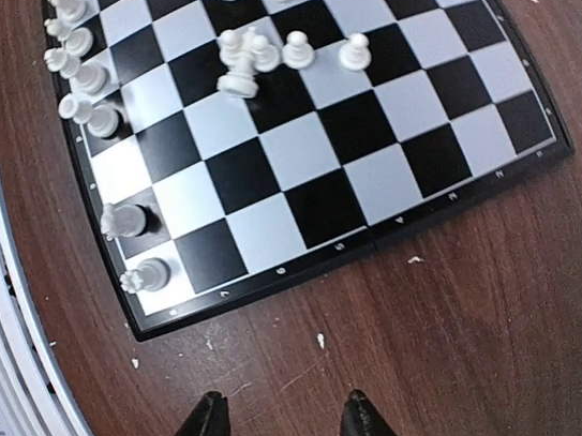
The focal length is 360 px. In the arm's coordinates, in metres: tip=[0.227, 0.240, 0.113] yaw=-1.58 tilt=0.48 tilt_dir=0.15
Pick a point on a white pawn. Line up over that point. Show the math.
White pawn: pixel (297, 54)
Spot straight below the gripper: (298, 322)
Offset right in the image ≈ 0.005 m
Offset up in the image ≈ 0.139 m
Image right, in the arm's axes = (cos(yaw), sin(yaw)) = (cos(-1.58), sin(-1.58)) = (-0.009, -1.000)
Image up, in the arm's axes = (-sin(yaw), cos(yaw)) = (1.000, -0.009)
Move = offset right * image right + offset up * image up = 0.005 * (-0.009, -1.000) + 0.139 * (1.000, -0.009) = (0.139, -0.006) m
Target = tip + move = (0.227, 0.240) + (0.139, -0.006) = (0.366, 0.234) m
Distance to move = sqrt(0.139^2 + (-0.006)^2) = 0.139 m
Lined up before the move (within 0.02 m)? 0.139 >= 0.02, so no
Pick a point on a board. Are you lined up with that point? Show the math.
Board: pixel (266, 191)
Spot straight below the gripper: (298, 322)
Offset right in the image ≈ -0.014 m
Offset up in the image ≈ 0.071 m
Image right, in the arm's axes = (cos(yaw), sin(yaw)) = (cos(-1.58), sin(-1.58)) = (-0.009, -1.000)
Image up, in the arm's axes = (-sin(yaw), cos(yaw)) = (1.000, -0.009)
Move = offset right * image right + offset up * image up = -0.014 * (-0.009, -1.000) + 0.071 * (1.000, -0.009) = (0.071, 0.013) m
Target = tip + move = (0.227, 0.240) + (0.071, 0.013) = (0.298, 0.253) m
Distance to move = sqrt(0.071^2 + 0.013^2) = 0.072 m
Lined up (within 0.02 m)? 0.072 >= 0.02, so no
